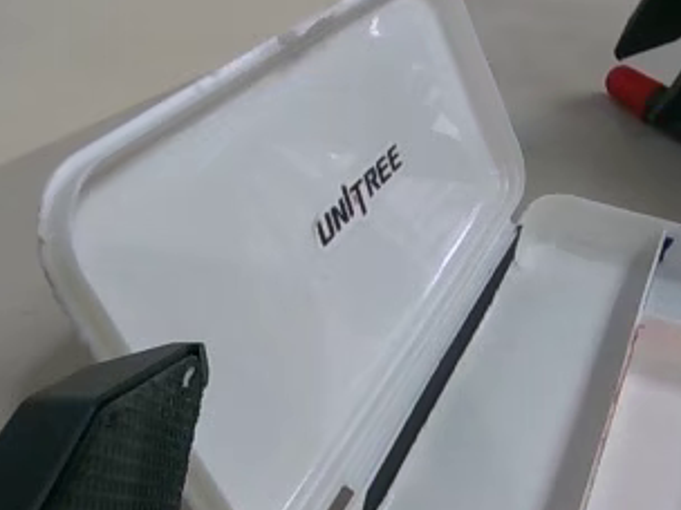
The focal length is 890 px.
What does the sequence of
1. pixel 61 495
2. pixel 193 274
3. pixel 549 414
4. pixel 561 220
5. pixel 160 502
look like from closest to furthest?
pixel 61 495
pixel 160 502
pixel 193 274
pixel 549 414
pixel 561 220

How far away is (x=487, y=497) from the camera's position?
8.05 inches

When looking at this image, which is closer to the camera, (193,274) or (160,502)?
(160,502)

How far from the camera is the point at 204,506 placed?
0.163 m

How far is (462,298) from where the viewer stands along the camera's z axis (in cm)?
25.4

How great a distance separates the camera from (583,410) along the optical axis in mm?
230

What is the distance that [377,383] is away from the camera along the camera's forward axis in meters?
0.212

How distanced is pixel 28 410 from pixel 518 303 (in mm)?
208

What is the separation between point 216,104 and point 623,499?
5.13 inches

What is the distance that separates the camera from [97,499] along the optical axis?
0.074 meters

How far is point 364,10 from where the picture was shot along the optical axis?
0.780 ft

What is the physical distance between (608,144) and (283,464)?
248mm

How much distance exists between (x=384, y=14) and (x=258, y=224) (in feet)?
0.297

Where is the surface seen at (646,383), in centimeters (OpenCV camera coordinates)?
(8.6, 3.6, 23.9)

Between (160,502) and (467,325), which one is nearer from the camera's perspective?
(160,502)

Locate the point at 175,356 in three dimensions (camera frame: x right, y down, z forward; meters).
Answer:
(-0.019, 0.012, 0.103)

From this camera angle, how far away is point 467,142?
0.277 m

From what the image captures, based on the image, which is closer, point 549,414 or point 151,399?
point 151,399

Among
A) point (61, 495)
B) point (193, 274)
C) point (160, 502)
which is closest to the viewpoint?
point (61, 495)

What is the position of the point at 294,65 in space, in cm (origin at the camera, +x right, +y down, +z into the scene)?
(-1.0, -4.4, 21.1)

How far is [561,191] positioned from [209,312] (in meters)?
0.200

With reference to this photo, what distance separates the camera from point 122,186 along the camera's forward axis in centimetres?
15.9

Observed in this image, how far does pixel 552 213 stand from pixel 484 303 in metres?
0.057
